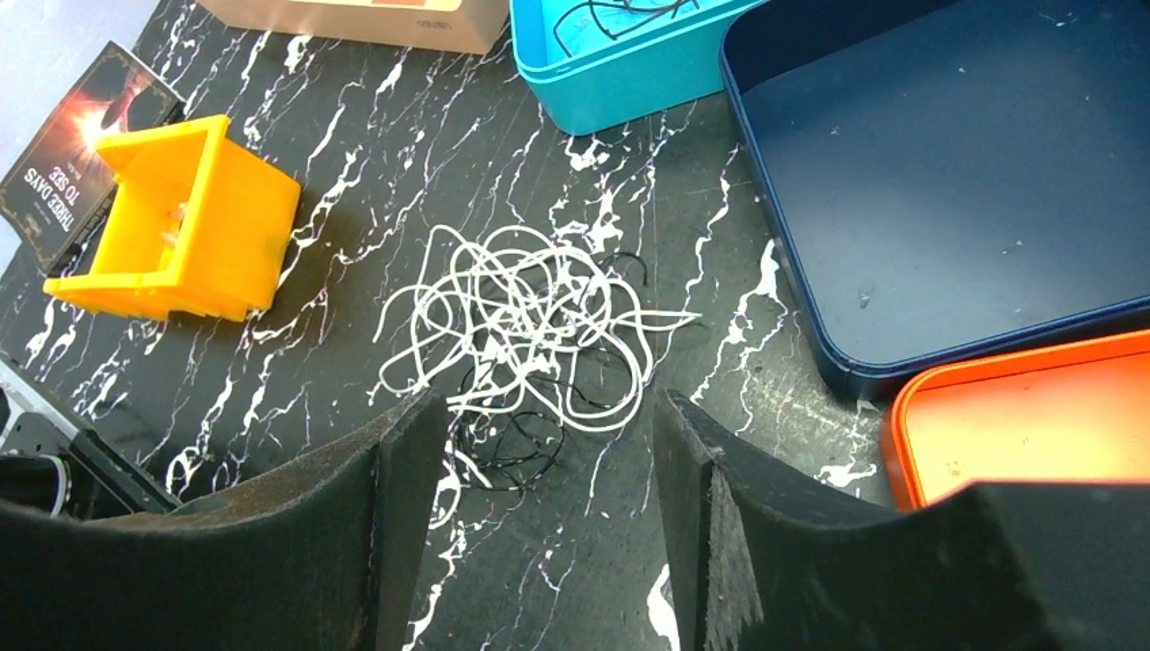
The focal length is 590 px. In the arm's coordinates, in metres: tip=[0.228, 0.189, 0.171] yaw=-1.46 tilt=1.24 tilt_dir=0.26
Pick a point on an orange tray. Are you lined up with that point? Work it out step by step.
Orange tray: at (1036, 414)
Spot straight below the gripper: (684, 465)
Offset right in the image ≈ 0.147 m
Offset up in the image ≈ 0.013 m
Image right, in the arm's axes = (cos(yaw), sin(yaw)) = (cos(-1.46), sin(-1.46)) = (0.111, -0.994)
Image up, in the arm's axes = (-sin(yaw), cos(yaw)) = (0.994, 0.111)
Move = offset right · image right + offset up · image up = 0.147 · (0.111, -0.994) + 0.013 · (0.994, 0.111) = (0.029, -0.145) m
Goal = tip + move = (0.228, 0.189) + (0.029, -0.145) = (0.257, 0.044) m
Distance to move = √(0.029² + (-0.145)²) = 0.148 m
Lined up (within 0.02 m)? 0.148 ≥ 0.02, so no
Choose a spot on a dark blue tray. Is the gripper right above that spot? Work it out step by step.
Dark blue tray: at (944, 118)
Spot straight below the gripper: (684, 465)
Offset right in the image ≈ 0.140 m
Offset up in the image ≈ 0.157 m
Image right, in the arm's axes = (cos(yaw), sin(yaw)) = (cos(-1.46), sin(-1.46)) = (0.111, -0.994)
Image up, in the arm's axes = (-sin(yaw), cos(yaw)) = (0.994, 0.111)
Move = offset right · image right + offset up · image up = 0.140 · (0.111, -0.994) + 0.157 · (0.994, 0.111) = (0.172, -0.122) m
Goal = tip + move = (0.228, 0.189) + (0.172, -0.122) = (0.400, 0.067) m
Distance to move = √(0.172² + (-0.122)²) = 0.211 m
Lined up (within 0.02 m)? 0.211 ≥ 0.02, so no
